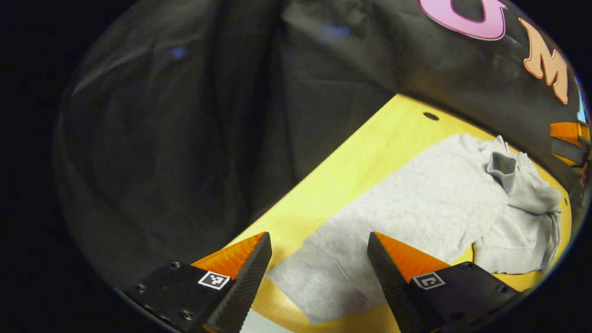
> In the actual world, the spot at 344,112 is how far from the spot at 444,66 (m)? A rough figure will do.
0.40 metres
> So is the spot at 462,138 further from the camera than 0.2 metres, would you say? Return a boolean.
true
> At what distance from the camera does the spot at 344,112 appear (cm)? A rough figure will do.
61 centimetres
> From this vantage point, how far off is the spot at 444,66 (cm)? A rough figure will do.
33 centimetres
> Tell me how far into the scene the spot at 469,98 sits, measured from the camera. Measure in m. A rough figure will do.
0.34 metres
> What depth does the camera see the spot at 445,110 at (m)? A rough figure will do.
0.44 metres
